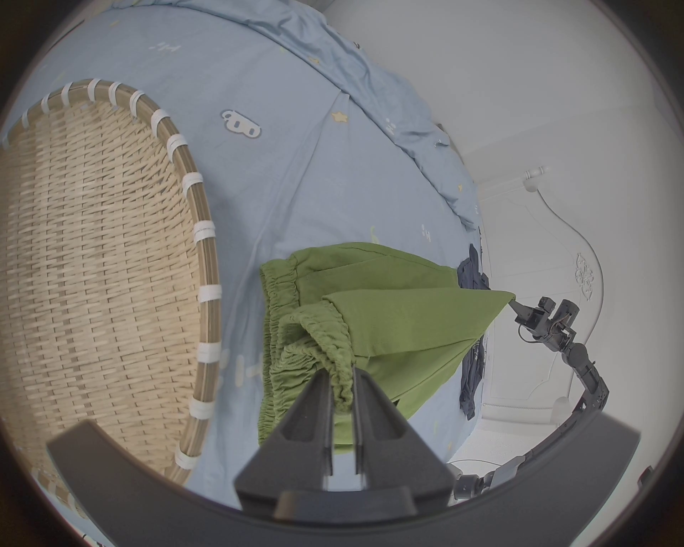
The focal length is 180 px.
Straight-line distance, pixel <368, 217> to pixel <399, 274> (millimetres)?
Roughly 100 millimetres.
Pixel <268, 221> is how far from the camera (millimetres)?
Roughly 170 millimetres.
Estimate depth: pixel <357, 260>. In millimetres, please.
Roughly 226 millimetres.
camera to pixel <269, 402> longer than camera to pixel <401, 285>? True or false?
False.
How far from the camera would you say pixel <399, 274> is (millimetres)?
Roughly 280 millimetres.
